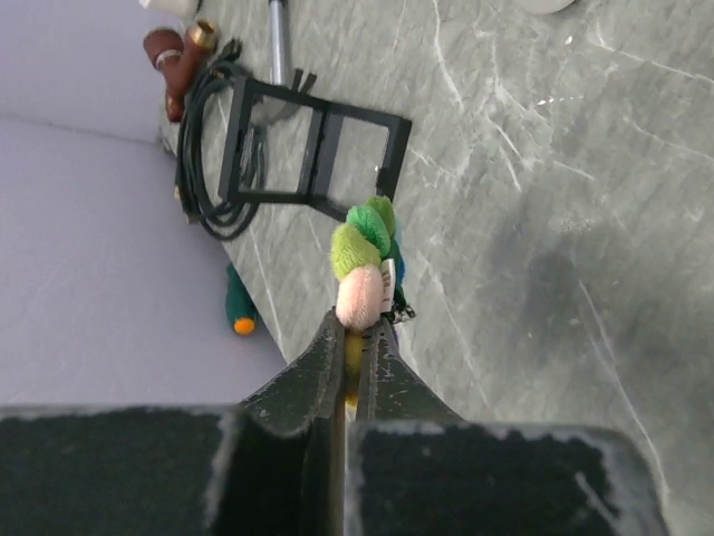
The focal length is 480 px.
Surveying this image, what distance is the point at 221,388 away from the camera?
14.20 inches

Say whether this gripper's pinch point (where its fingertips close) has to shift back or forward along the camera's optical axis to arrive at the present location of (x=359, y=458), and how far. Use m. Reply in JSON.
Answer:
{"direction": "back", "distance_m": 0.117}

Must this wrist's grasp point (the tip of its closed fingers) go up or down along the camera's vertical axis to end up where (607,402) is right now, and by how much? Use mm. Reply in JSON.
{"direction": "down", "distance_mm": 36}

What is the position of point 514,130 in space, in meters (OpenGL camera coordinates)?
(0.073, 0.064, -0.219)

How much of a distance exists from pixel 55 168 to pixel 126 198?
0.07 meters

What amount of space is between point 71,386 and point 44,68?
0.36 meters

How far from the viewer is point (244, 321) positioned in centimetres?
40.5

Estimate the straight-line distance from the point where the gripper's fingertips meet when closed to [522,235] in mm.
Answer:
106

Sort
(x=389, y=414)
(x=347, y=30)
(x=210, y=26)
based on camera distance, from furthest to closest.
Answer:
(x=210, y=26) → (x=347, y=30) → (x=389, y=414)

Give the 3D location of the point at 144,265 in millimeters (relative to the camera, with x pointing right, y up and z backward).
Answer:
(-185, 2, -431)

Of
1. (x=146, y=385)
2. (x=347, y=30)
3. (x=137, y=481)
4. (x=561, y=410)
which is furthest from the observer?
(x=146, y=385)

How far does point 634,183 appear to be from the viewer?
0.18 metres

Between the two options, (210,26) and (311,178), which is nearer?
(311,178)

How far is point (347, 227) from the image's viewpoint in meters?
0.14

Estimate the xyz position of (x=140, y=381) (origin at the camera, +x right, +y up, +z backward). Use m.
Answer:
(-0.149, -0.078, -0.339)

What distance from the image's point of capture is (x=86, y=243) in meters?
0.42

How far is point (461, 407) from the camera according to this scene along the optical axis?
9.63 inches

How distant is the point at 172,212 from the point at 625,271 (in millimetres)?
445

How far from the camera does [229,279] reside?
448 millimetres

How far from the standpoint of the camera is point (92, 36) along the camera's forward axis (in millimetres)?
500

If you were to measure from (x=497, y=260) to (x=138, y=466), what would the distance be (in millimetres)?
213

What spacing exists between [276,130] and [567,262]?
0.825 ft

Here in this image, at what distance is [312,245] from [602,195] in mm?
201

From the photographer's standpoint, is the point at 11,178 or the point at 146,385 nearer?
the point at 146,385

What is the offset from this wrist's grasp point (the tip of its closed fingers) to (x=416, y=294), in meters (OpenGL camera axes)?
(0.032, 0.004, -0.119)

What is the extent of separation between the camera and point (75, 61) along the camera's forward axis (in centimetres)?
51.0

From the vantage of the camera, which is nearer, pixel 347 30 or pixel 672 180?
pixel 672 180
